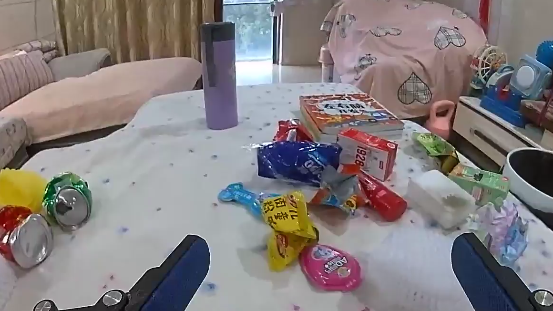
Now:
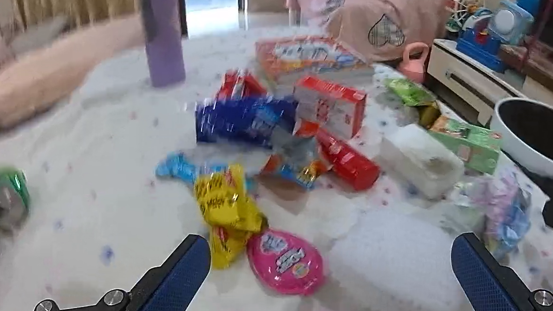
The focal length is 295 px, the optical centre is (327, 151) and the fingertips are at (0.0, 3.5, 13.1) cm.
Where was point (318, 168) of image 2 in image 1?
[357, 201]
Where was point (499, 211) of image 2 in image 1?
[500, 230]
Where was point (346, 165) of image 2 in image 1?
[380, 199]
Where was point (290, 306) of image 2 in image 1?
[333, 300]
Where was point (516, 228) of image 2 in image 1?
[515, 246]
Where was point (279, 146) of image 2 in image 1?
[326, 183]
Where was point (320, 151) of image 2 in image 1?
[360, 187]
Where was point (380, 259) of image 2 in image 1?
[405, 267]
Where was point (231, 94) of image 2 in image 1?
[287, 138]
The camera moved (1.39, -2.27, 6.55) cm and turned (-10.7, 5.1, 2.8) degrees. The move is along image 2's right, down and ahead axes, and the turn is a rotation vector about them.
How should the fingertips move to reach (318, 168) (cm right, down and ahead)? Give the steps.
Same point in image 1: (357, 201)
Lens distortion: small
With the camera's turn undone = (357, 201) rotated by (10.7, -5.1, -2.8) degrees = (331, 144)
Disparity in y = 144 - 168 = -24 px
Pixels from centre = 144 - 151 = -7 px
Depth = (focal length * move down - pixels from centre * move ahead) / disparity = (295 * (-2.27) - (-7) * 6.55) / (-24) = (-669.65 - (-45.85)) / (-24) = -623.8 / (-24) = 26.0 cm
Right of the camera = (x - centre x) * depth / focal length = (318 - 327) * 26.0 / 295 = -0.8 cm
Down from the camera = (y - centre y) * depth / focal length = (168 - 151) * 26.0 / 295 = 1.5 cm
Offset = (right, down, depth) - fingertips = (-0.8, 1.5, 26.0) - (0.0, 3.5, 13.1) = (-0.8, -2.0, 12.9) cm
If I closed now, would that point be between the fingertips? no
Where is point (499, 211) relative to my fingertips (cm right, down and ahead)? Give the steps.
Same point in image 1: (500, 230)
Lens distortion: too large to triangulate
Depth ~ 18.0 cm
Right of the camera ~ 12.2 cm
Down from the camera ~ 4.2 cm
Offset = (right, down, depth) - fingertips = (12.2, 4.2, 18.0) - (0.0, 3.5, 13.1) = (12.2, 0.7, 4.9) cm
If I closed now, would that point be between the fingertips? no
